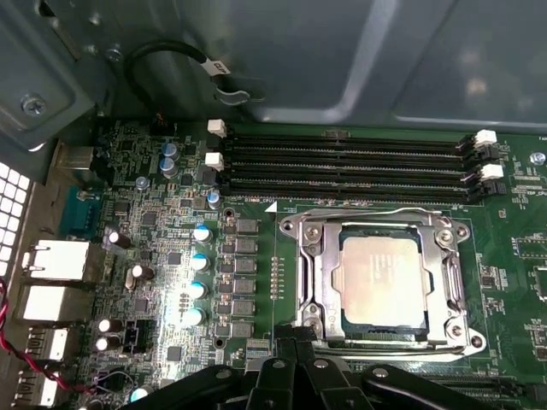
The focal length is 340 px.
<question>What distance is the lowered cpu cover @ (444, 272) from the camera at (cm)?</question>
<answer>Approximately 16.9 centimetres</answer>
<question>What distance is point (16, 38) from the camera at (cm)?</question>
<answer>Approximately 10.8 centimetres</answer>
<question>What distance is point (248, 143) from the camera at (cm)?</question>
<answer>Approximately 19.3 centimetres</answer>
<question>What distance is point (284, 177) from the camera at (cm)?</question>
<answer>Approximately 18.8 centimetres</answer>
<question>What distance is point (52, 194) from the camera at (cm)?</question>
<answer>Approximately 16.1 centimetres</answer>
